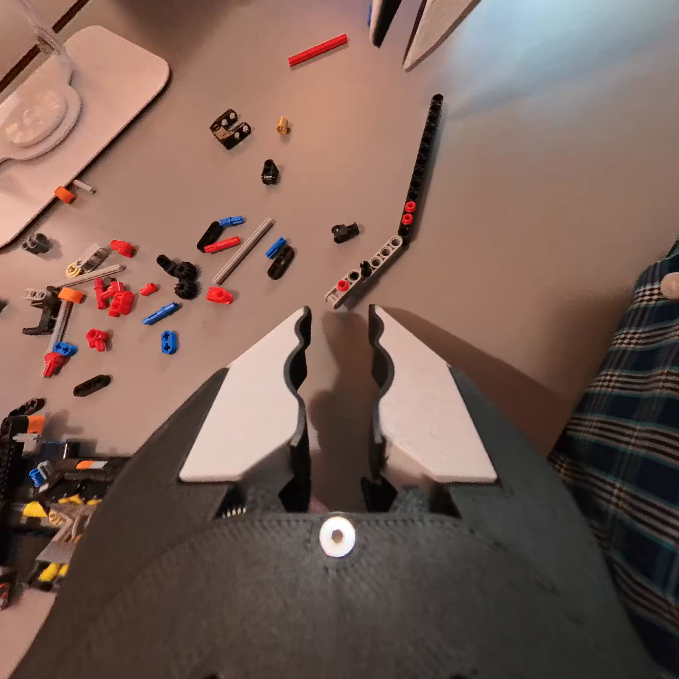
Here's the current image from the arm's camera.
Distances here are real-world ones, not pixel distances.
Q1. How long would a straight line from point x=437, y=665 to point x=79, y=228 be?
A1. 31.6 cm

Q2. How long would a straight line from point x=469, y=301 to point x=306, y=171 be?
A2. 13.9 cm

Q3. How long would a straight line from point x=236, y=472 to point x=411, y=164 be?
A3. 19.4 cm

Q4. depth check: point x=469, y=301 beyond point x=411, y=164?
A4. No

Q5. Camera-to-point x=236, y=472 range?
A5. 6.3 cm

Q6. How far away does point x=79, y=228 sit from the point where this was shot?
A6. 22.5 cm

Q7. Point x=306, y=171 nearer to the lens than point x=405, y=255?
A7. No

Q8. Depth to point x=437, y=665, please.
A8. 3.7 cm

